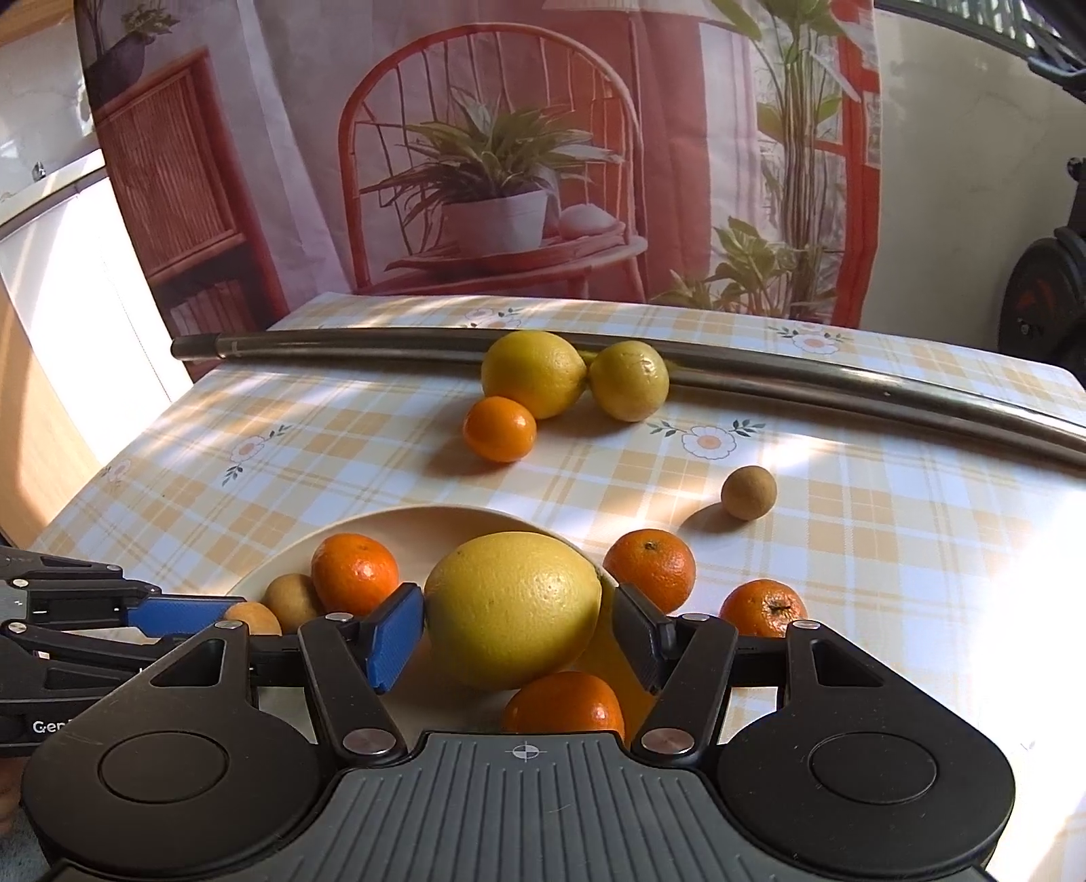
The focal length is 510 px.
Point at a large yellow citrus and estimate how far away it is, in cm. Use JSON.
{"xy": [513, 608], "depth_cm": 12.2}
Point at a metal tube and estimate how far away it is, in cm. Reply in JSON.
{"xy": [849, 384], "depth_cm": 25.7}
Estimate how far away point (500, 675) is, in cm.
12.2
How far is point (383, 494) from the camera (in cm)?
28.4
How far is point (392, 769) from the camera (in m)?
0.051
